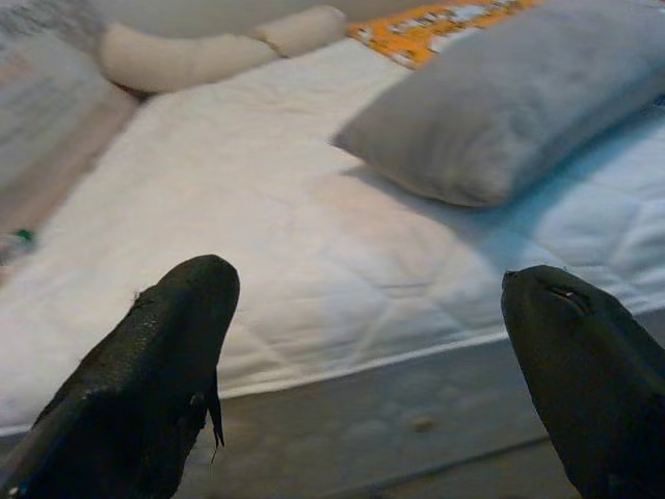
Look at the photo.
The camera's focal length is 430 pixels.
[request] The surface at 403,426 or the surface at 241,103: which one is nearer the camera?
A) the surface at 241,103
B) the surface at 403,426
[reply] B)
